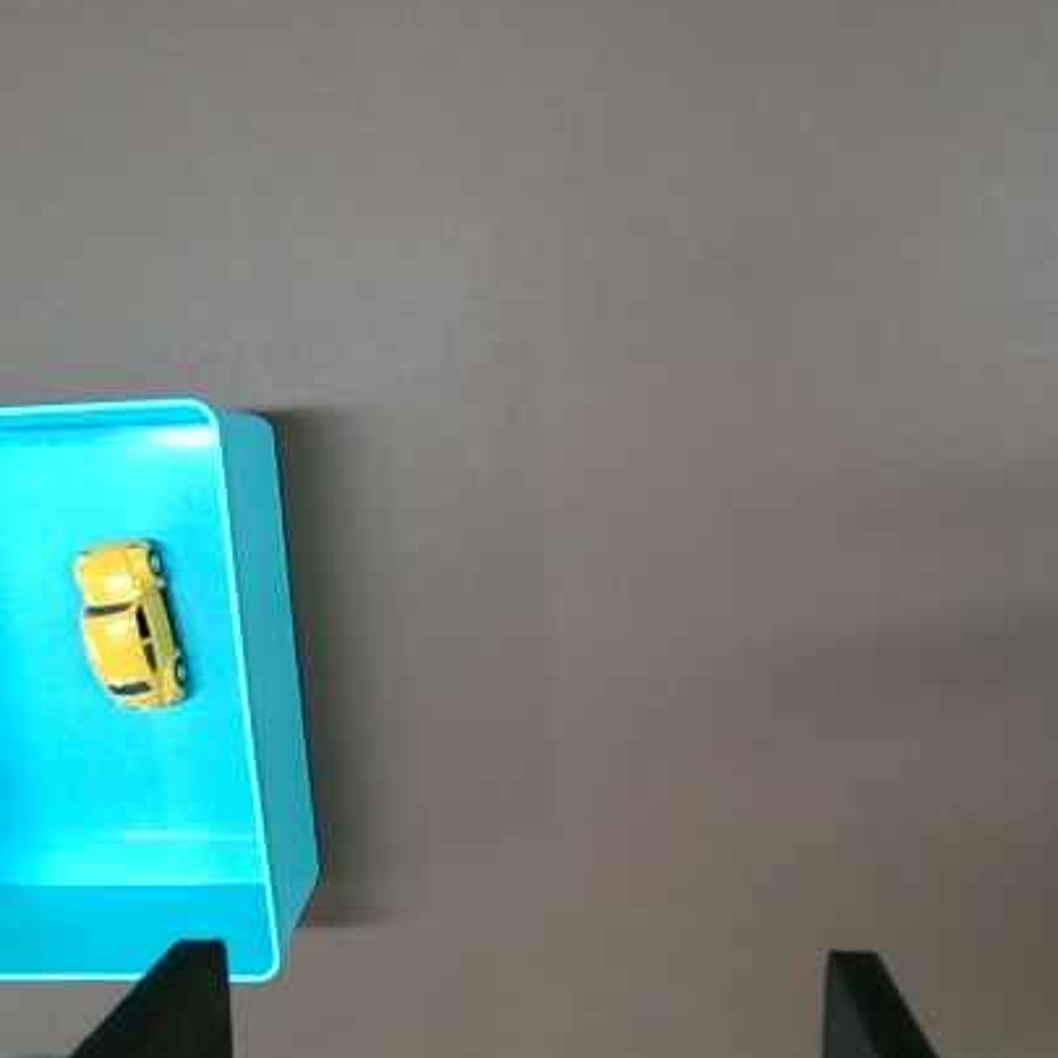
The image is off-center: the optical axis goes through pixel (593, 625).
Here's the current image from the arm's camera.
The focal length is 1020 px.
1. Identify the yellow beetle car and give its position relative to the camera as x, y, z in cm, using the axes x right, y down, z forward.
(-27.4, 1.7, 60.2)
